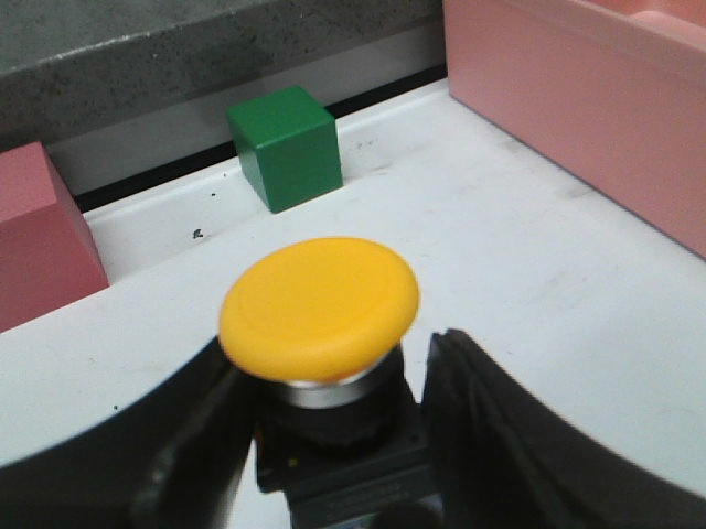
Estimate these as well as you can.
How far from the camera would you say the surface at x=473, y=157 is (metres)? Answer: About 0.345 metres from the camera.
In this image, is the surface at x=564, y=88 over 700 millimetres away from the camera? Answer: No
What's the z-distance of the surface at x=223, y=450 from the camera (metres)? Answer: I'd say 0.091 metres.
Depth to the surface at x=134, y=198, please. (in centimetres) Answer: Depth: 33.9 centimetres.
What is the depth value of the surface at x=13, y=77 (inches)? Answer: Roughly 10.6 inches.
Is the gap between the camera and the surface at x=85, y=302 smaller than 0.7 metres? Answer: Yes
